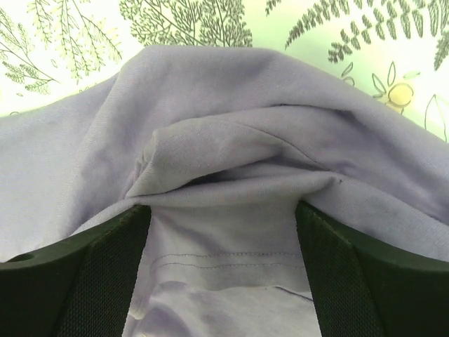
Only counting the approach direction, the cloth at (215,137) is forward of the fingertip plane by 0.013 m.
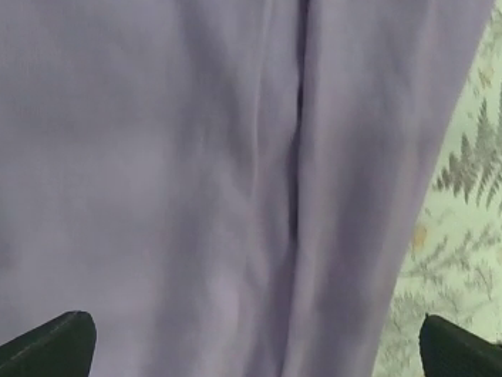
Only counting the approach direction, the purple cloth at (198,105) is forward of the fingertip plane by 0.082 m.
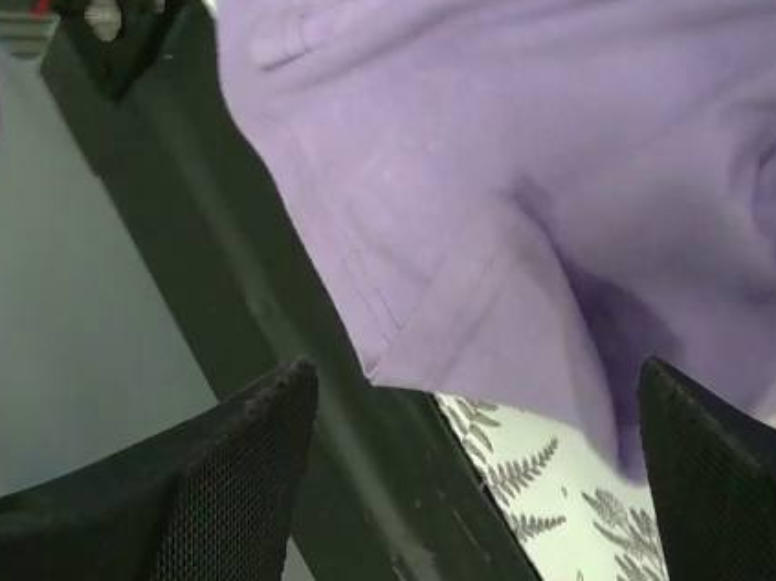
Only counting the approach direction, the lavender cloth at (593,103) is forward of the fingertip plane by 0.082 m.
